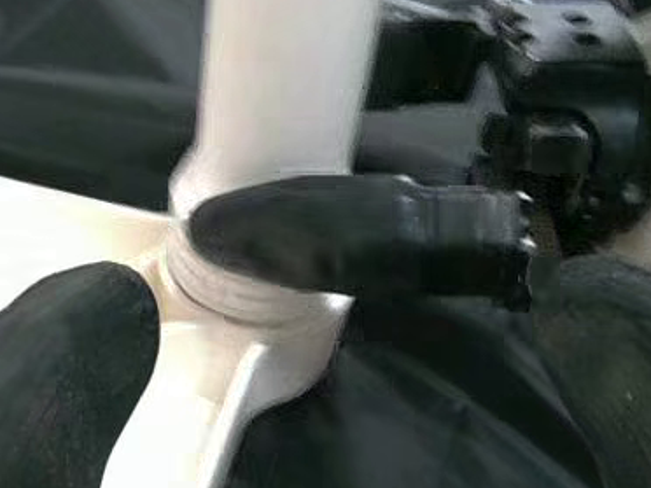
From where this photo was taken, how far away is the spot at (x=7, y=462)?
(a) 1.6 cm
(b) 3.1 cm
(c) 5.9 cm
(c) 5.9 cm

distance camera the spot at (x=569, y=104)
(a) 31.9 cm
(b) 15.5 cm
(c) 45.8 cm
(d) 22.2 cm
(b) 15.5 cm

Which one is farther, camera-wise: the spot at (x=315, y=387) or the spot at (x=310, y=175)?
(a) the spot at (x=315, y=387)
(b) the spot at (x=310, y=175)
(a) the spot at (x=315, y=387)

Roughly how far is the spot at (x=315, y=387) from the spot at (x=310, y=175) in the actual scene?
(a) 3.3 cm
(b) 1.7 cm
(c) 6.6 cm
(c) 6.6 cm

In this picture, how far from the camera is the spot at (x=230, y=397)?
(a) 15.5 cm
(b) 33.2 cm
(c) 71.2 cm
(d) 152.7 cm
(a) 15.5 cm

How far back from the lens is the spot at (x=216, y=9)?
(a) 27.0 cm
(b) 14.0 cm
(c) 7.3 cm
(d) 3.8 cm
(b) 14.0 cm

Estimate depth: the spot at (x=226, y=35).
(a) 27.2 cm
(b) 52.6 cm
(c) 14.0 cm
(c) 14.0 cm

